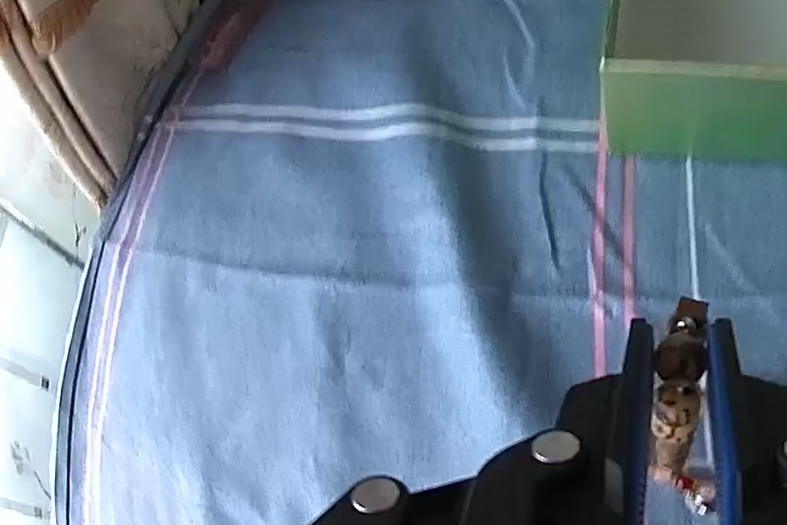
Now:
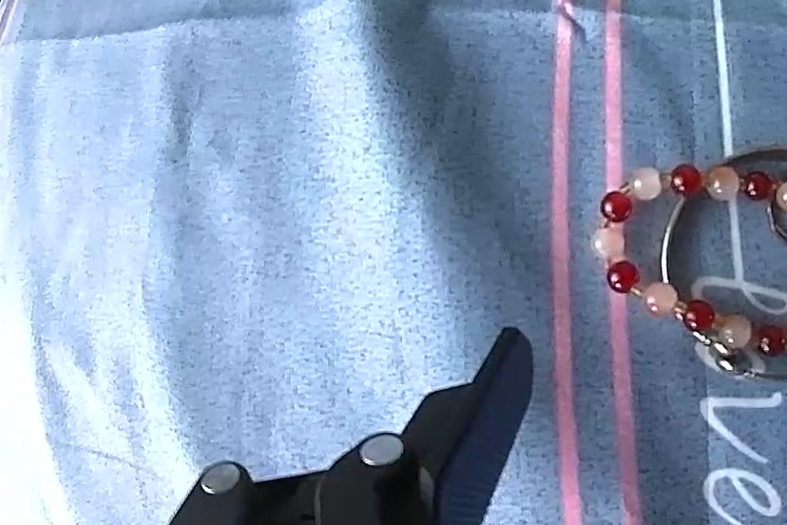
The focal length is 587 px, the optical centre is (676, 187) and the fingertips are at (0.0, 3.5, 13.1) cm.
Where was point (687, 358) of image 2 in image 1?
[680, 506]
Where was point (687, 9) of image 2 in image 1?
[676, 292]
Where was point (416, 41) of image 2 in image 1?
[506, 319]
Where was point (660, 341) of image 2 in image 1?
[663, 496]
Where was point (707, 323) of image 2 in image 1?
[690, 485]
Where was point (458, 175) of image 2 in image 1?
[542, 407]
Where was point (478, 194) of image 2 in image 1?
[554, 416]
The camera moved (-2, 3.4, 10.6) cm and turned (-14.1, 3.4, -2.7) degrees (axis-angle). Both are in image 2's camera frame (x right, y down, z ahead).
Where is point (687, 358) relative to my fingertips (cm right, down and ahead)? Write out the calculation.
In image 1: (680, 506)
Lens distortion: large, but it has little effect on this depth
With the camera's turn undone = (680, 506) rotated by (14.1, -3.4, 2.7) degrees = (636, 337)
Shift in x = 636 - 687 = -51 px
Pixels from centre = 636 - 676 = -40 px
Depth = (focal length * move right - pixels from centre * move ahead) / shift = (587 * (-2) - (-40) * 10.6) / (-51) = (-1174 - (-424)) / (-51) = -750 / (-51) = 14.7 cm
Right of the camera: about 0.3 cm
Down from the camera: about 4.4 cm
From the fingertips = (right, down, depth) - fingertips = (0.3, 4.4, 14.7) - (0.0, 3.5, 13.1) = (0.3, 0.9, 1.6) cm
Between the fingers? maybe
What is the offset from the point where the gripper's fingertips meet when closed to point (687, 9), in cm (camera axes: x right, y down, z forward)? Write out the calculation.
In image 1: (676, 292)
Lens distortion: small
With the camera's turn undone = (676, 292) rotated by (14.1, -3.4, 2.7) degrees = (640, 146)
Shift in y = 146 - 9 = 137 px
Pixels from centre = 146 - 187 = -41 px
Depth = (focal length * move down - pixels from centre * move ahead) / shift = (587 * 3.4 - (-41) * 10.6) / 137 = (1995.8 - (-434.6)) / 137 = 2430.4 / 137 = 17.7 cm
Right of the camera: about 0.4 cm
Down from the camera: about -5.6 cm
From the fingertips = (right, down, depth) - fingertips = (0.4, -5.6, 17.7) - (0.0, 3.5, 13.1) = (0.4, -9.1, 4.6) cm
Between the fingers? no
